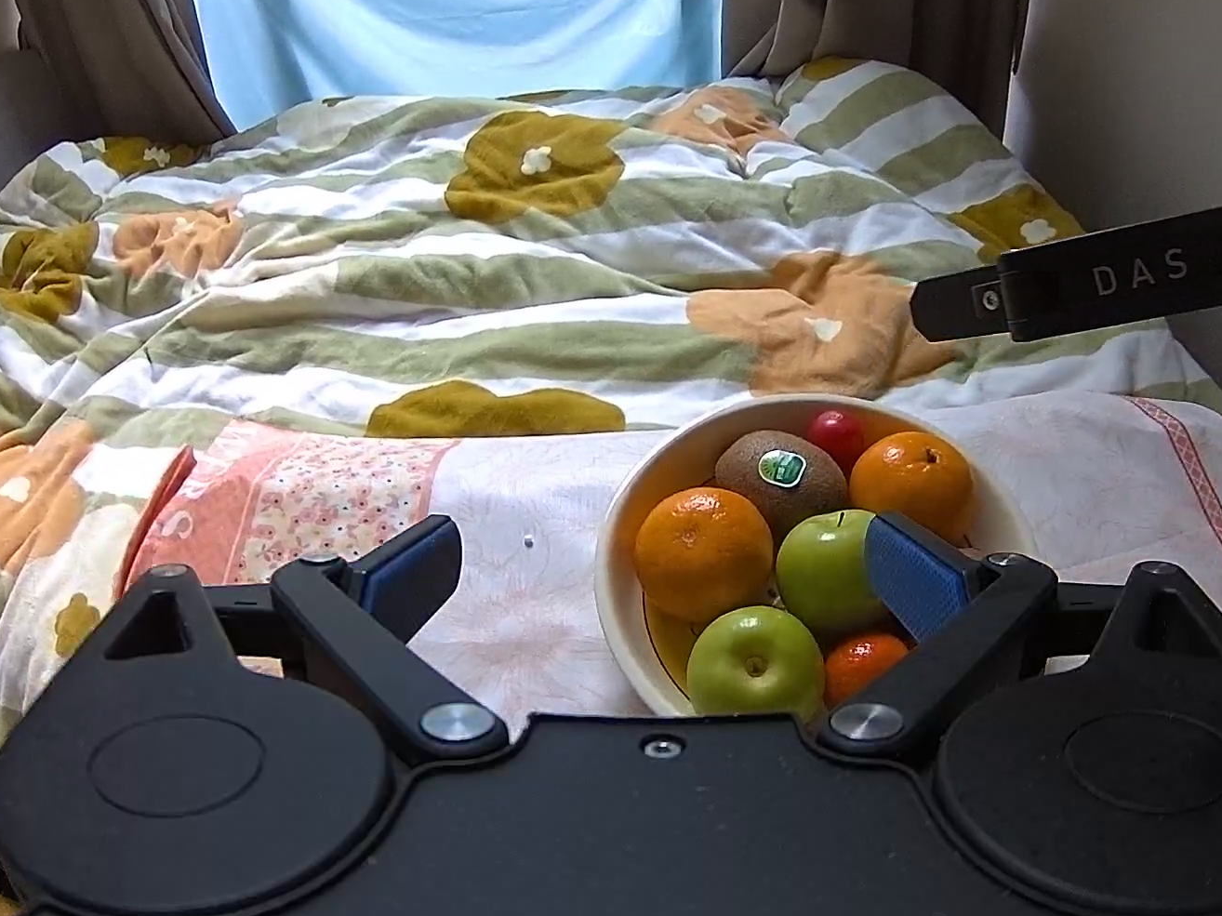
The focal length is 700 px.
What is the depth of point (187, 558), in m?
0.314
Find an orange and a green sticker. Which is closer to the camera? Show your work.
Orange: at (701, 553), depth ≈ 27.1 cm
Green sticker: at (778, 469), depth ≈ 31.1 cm
Comparison: 27.1 < 31.1
Closer: orange
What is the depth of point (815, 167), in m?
0.905
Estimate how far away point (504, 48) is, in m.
1.342
